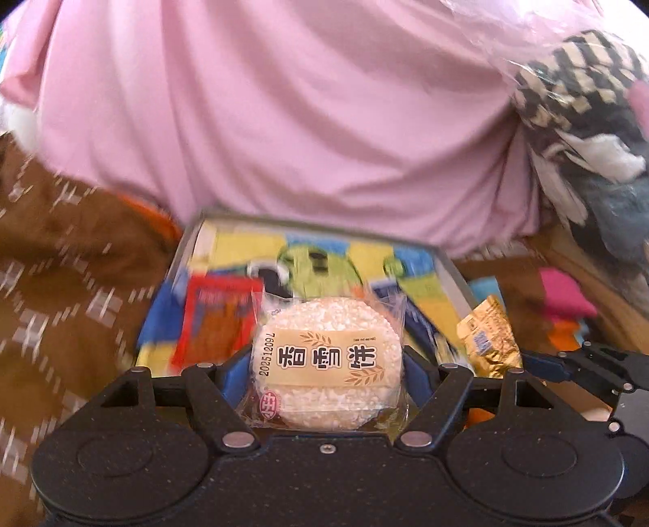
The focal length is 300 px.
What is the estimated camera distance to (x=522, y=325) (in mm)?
320

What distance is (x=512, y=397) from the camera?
0.069 m

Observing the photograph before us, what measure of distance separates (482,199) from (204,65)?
1.567 feet

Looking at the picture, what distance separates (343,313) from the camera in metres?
0.145

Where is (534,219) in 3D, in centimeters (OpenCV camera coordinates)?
(39.7, -11.4, 47.7)

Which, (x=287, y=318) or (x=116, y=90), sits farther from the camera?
(x=116, y=90)

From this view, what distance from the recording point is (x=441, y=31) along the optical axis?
32.9 cm

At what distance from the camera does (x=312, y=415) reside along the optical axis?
0.116 metres

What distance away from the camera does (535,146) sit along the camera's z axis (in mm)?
359

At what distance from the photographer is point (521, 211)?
18.67 inches

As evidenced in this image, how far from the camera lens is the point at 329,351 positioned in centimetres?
13.1

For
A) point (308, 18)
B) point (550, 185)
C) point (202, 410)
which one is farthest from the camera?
point (550, 185)

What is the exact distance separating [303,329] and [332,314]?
0.63 inches

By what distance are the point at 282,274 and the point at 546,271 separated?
34.8 centimetres

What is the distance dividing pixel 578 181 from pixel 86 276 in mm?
605

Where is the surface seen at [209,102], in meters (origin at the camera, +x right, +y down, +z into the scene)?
(-0.142, -0.213, 0.300)

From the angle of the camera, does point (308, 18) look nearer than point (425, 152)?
Yes

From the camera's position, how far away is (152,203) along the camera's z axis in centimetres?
31.6

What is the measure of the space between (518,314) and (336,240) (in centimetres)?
26.3

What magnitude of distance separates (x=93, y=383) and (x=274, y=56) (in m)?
0.394

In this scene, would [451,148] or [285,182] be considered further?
[451,148]

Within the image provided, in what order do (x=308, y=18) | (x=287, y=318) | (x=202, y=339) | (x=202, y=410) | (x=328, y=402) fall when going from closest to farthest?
(x=202, y=410) → (x=328, y=402) → (x=287, y=318) → (x=202, y=339) → (x=308, y=18)

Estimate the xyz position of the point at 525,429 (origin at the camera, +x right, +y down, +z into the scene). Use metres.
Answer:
(0.047, 0.036, 0.055)
